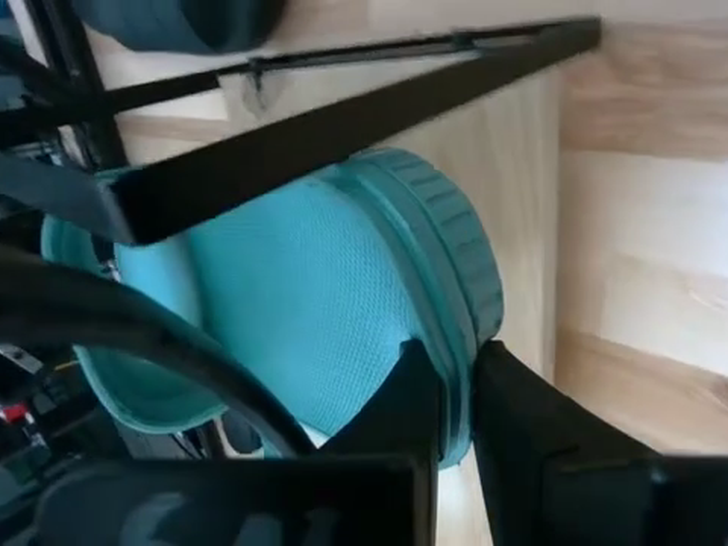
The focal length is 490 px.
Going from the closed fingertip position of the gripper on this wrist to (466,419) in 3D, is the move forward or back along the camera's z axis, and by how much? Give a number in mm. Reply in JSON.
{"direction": "back", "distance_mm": 18}

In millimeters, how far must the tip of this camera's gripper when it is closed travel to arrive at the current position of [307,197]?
54

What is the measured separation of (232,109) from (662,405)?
0.273 meters

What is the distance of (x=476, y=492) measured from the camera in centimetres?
26.8

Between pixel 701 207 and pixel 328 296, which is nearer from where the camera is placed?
pixel 328 296

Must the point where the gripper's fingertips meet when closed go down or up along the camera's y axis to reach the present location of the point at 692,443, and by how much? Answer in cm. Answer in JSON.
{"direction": "down", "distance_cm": 5.9}

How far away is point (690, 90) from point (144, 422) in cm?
21.9

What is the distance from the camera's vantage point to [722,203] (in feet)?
0.552

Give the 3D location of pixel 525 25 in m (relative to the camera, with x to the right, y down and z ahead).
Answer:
(0.066, -0.102, 0.196)

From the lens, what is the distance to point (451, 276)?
0.100 meters

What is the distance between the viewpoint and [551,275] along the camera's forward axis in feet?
0.624

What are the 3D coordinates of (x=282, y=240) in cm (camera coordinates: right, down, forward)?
(-2.2, -0.9, 14.1)

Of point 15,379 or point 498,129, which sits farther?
point 15,379

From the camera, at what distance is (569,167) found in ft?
0.675

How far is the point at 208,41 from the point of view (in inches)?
11.52

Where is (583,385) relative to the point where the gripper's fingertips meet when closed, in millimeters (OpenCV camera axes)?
(92, 38, 135)

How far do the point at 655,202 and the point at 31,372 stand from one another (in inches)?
16.37

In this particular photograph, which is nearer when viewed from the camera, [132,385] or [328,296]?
[328,296]

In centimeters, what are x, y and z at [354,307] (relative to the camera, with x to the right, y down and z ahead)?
(-0.2, 0.9, 12.9)

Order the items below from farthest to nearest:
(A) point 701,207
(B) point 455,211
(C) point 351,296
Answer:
(A) point 701,207, (C) point 351,296, (B) point 455,211

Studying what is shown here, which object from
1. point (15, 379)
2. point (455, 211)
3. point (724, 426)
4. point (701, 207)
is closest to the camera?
point (455, 211)

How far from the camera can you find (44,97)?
0.508m

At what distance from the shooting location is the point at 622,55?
0.175 meters

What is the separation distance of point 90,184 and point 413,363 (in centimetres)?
5.8

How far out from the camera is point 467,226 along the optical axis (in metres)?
0.106

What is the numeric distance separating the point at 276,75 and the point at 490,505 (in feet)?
0.751

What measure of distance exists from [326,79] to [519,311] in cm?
13.5
